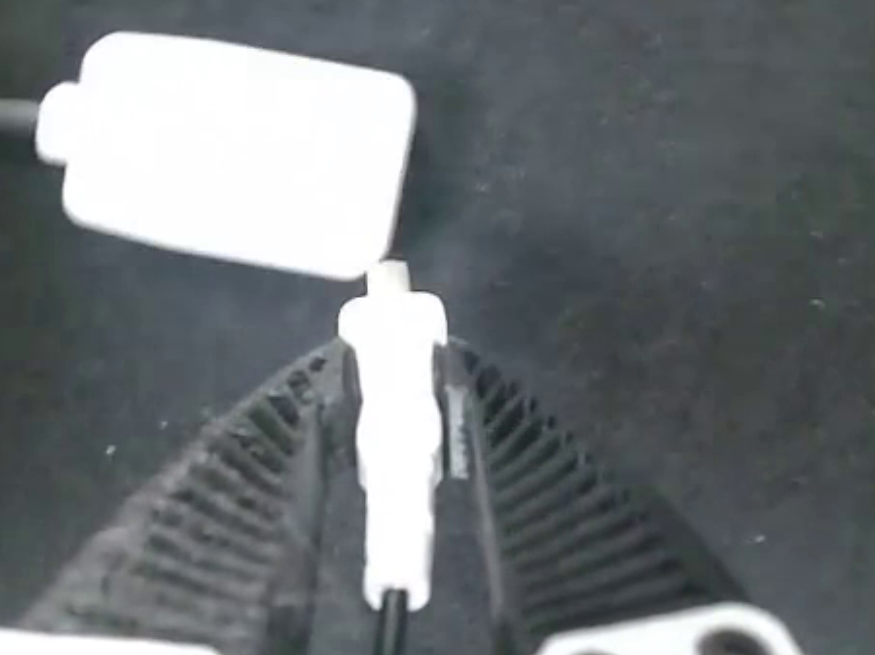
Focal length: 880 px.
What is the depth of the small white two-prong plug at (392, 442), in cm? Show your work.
Actual span ≈ 4.8 cm
Edges: (392, 263), (392, 589)
Span in the image = 589 − 263 = 326 px
Distance = focal length × actual span ÷ span in the image = 880 × 4.8 ÷ 326 = 13.0 cm
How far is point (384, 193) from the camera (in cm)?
13.6
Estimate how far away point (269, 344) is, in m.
0.158
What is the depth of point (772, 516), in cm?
16.7
